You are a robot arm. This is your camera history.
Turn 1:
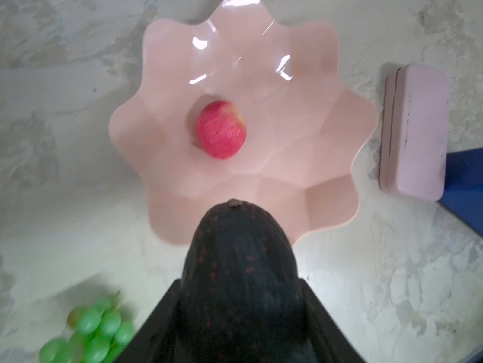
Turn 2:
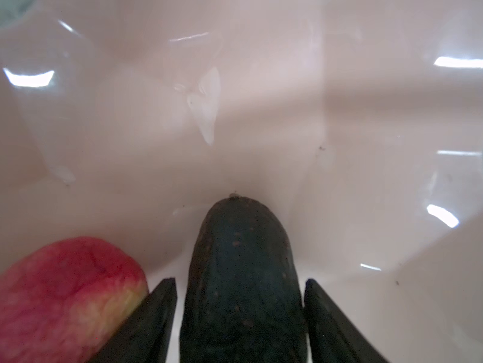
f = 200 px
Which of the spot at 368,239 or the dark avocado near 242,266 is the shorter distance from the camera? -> The closer one is the dark avocado near 242,266.
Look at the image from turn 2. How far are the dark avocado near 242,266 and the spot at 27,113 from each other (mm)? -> ~94mm
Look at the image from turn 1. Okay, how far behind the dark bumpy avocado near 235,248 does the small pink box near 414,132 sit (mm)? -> 181mm.
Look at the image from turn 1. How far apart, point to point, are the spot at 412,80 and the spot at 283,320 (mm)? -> Somewhere around 327mm.
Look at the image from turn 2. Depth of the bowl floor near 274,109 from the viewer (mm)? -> Depth: 86mm.
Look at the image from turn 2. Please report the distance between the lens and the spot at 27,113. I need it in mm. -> I'd estimate 73mm.
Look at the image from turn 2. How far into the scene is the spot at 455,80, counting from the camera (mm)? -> The depth is 62mm.
